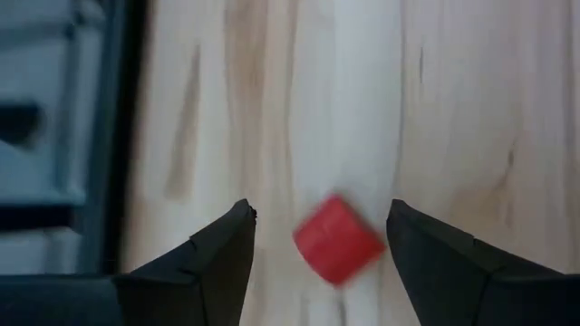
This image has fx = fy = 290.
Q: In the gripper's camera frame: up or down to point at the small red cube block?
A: Camera frame says down.
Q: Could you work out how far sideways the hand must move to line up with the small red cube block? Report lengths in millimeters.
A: Maybe 8 millimetres right.
